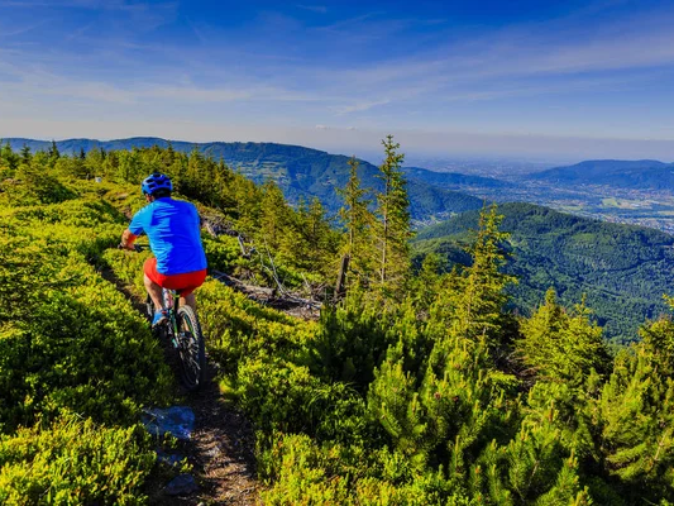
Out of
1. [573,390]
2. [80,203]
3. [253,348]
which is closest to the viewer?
[253,348]

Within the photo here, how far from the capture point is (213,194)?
49.2m

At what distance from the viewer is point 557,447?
167 inches

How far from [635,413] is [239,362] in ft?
23.1

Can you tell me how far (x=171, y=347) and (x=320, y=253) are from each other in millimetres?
25563

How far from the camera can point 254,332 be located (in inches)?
342

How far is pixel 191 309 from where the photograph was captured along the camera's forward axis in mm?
5982

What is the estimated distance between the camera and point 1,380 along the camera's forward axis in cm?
502

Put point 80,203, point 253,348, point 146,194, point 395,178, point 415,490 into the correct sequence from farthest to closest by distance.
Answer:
point 395,178, point 80,203, point 253,348, point 146,194, point 415,490

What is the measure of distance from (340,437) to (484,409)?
2.09 meters

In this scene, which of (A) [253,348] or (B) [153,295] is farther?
(A) [253,348]

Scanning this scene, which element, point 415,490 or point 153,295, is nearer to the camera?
point 415,490

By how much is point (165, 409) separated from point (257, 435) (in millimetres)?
1559

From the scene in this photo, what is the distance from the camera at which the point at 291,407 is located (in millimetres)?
5860

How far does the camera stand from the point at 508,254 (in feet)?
70.8

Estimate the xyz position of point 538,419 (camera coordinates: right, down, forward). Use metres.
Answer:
(3.85, 3.19, 7.05)

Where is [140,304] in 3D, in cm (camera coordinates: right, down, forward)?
(-473, 124, 901)

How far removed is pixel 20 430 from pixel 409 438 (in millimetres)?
4648

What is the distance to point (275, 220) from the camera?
35858 mm

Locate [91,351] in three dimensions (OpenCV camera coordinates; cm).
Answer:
(-405, 162, 617)

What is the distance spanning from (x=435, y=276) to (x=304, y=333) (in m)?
33.5

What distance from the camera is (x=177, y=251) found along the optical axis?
5.71m

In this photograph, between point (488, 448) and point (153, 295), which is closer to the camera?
point (488, 448)
